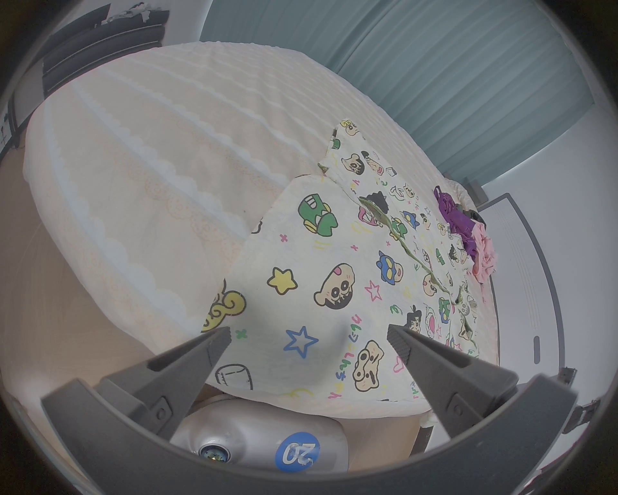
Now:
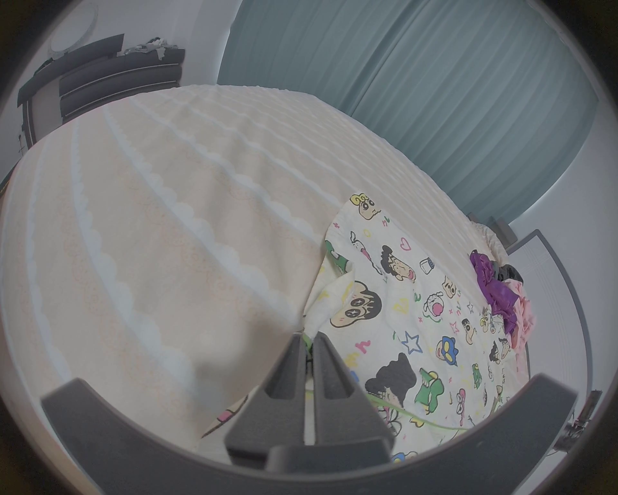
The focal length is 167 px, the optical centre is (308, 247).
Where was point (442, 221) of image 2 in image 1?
[410, 162]
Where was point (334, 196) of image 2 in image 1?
[328, 122]
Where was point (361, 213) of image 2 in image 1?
[347, 131]
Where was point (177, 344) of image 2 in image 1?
[260, 157]
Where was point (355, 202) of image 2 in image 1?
[343, 125]
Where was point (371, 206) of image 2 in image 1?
[354, 127]
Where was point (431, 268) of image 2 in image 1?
[394, 174]
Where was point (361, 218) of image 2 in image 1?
[346, 134]
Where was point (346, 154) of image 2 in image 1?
[334, 101]
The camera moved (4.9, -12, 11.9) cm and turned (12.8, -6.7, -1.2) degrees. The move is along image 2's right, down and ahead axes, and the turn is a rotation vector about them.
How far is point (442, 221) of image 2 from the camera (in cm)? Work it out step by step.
Match in image 1: (410, 162)
Lens distortion: too large to triangulate
Estimated depth ≈ 44.2 cm
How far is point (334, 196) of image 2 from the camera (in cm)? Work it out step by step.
Match in image 1: (328, 122)
Lens distortion: too large to triangulate
Estimated depth ≈ 22.8 cm
